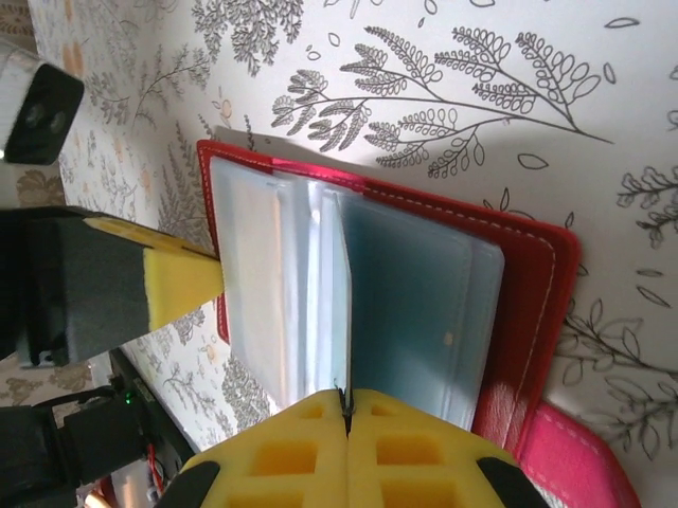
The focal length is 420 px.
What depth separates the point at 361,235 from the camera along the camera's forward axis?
0.120m

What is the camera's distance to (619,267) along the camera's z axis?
0.079 m

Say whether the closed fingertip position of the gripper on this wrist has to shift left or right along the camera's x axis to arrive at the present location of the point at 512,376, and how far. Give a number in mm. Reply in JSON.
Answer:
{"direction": "right", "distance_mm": 39}

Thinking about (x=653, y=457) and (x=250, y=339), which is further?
(x=250, y=339)

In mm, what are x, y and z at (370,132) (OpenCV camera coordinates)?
(8, -35, 119)

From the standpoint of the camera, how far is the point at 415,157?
0.358 ft

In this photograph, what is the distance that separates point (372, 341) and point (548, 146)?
71 millimetres

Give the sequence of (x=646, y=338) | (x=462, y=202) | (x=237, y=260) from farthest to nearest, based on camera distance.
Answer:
(x=237, y=260) > (x=462, y=202) > (x=646, y=338)

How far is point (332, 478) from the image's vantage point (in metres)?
0.058

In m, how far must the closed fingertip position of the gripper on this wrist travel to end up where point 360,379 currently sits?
0.040

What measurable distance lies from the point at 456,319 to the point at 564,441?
0.035 metres

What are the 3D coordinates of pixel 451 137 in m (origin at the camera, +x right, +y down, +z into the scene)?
(0.027, -0.028, 0.100)

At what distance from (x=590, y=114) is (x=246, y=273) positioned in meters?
0.133

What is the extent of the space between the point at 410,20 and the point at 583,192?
59 mm

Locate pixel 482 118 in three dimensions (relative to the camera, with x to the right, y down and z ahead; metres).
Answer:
(0.032, -0.031, 0.093)

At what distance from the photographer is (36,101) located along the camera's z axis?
16.1cm

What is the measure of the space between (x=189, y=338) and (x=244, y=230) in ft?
0.464

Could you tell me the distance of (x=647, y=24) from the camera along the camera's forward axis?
0.225 ft

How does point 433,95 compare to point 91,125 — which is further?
point 91,125

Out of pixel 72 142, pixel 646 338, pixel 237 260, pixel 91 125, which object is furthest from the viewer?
pixel 72 142

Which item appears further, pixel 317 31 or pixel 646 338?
pixel 317 31

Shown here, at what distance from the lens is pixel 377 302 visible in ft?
0.391

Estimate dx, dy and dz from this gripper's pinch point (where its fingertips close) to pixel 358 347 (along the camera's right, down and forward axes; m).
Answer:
(0.004, -0.006, 0.037)

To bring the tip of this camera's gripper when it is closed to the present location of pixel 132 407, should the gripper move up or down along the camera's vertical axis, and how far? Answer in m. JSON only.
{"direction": "down", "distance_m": 0.106}

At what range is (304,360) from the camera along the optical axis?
0.155 m

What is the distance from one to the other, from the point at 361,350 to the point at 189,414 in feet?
0.767

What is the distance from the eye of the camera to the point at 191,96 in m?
0.199
